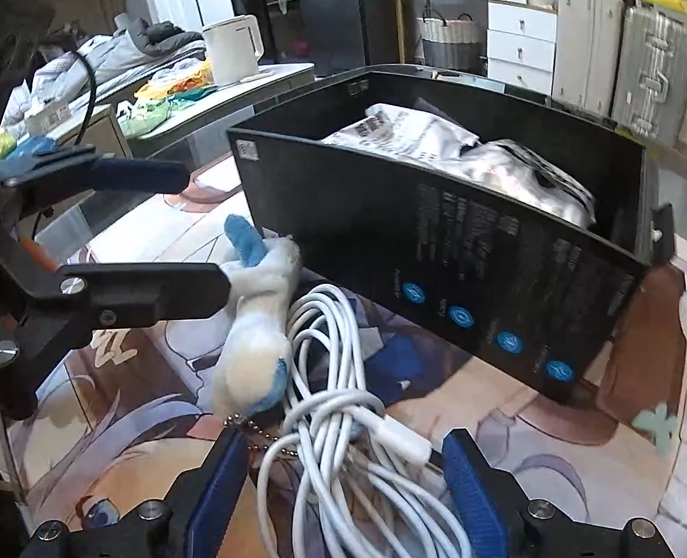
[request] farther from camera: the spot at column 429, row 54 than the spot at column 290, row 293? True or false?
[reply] true
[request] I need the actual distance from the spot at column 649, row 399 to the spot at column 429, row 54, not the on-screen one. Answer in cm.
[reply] My estimate is 216.1 centimeters.
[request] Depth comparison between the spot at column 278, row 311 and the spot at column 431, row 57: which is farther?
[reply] The spot at column 431, row 57 is deeper.
